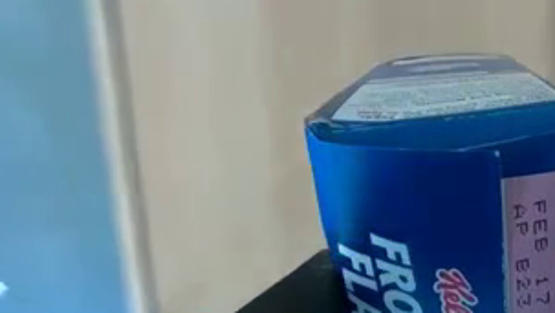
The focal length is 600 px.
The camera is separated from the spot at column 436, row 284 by 0.086 m.
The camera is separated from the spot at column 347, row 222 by 0.089 m.
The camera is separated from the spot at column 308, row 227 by 0.282 m.
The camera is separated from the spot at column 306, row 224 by 0.282 m.
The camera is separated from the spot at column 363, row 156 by 0.085 m.
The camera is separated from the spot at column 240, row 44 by 0.277 m.
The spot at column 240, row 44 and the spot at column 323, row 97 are 0.044 m apart.
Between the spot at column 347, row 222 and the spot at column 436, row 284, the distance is 0.017 m.
